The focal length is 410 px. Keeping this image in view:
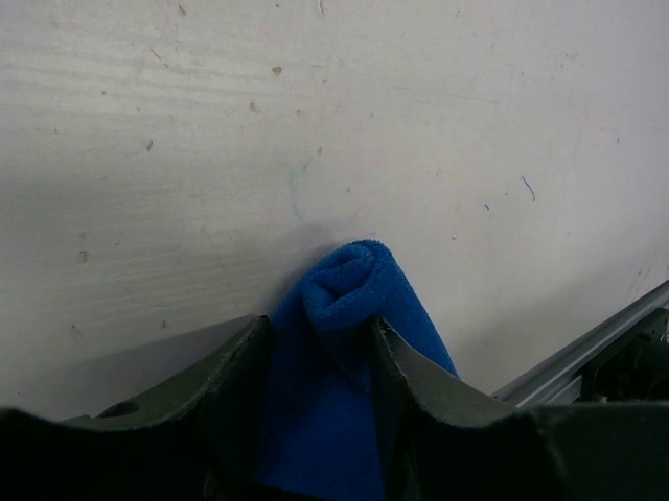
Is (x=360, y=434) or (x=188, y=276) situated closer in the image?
(x=188, y=276)

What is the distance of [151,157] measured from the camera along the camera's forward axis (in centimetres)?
11.8

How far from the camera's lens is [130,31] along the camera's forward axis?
0.110 metres

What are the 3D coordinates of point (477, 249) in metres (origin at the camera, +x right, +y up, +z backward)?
(0.076, 0.002, -0.228)

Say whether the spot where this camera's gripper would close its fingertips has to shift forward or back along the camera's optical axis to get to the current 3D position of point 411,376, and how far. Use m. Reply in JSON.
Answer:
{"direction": "back", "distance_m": 0.059}

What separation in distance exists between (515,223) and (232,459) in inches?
8.52

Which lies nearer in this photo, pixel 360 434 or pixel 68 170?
pixel 68 170

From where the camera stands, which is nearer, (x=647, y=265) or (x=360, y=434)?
(x=360, y=434)

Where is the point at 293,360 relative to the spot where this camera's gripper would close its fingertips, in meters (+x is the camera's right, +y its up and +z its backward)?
(-0.010, -0.016, -0.005)

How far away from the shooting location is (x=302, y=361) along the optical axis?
155mm

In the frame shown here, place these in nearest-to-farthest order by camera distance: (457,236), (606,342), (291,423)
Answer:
(291,423), (457,236), (606,342)

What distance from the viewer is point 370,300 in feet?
0.470

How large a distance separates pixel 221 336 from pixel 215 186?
5.2 centimetres

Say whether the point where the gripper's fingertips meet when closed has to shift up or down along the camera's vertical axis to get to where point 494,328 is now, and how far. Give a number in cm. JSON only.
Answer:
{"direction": "down", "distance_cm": 2.3}

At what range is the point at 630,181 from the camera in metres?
0.353

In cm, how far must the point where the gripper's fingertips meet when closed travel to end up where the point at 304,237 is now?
3.2

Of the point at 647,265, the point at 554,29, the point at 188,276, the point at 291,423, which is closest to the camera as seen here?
the point at 188,276

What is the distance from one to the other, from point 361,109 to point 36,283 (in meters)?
0.123

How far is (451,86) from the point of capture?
191 mm

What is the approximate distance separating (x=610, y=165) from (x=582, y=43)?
0.108 meters

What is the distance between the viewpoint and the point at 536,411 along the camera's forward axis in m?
0.034

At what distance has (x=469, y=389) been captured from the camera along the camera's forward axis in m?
0.082

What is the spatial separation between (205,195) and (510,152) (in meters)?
0.178

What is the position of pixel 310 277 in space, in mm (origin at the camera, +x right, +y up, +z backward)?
(-11, -9, -151)

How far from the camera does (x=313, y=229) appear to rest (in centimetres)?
15.8

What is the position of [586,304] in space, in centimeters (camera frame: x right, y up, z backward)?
(20.9, -4.3, -34.3)

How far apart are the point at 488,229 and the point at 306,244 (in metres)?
0.122
